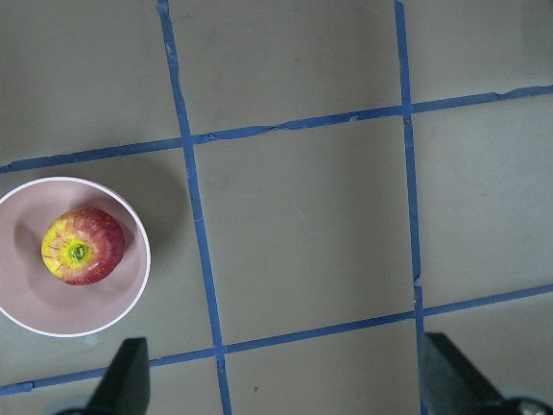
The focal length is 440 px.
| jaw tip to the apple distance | 29.4 centimeters |
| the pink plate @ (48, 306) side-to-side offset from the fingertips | Left 20.7 centimeters |
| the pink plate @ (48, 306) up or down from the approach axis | Down |
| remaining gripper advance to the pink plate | 26.5 centimeters |
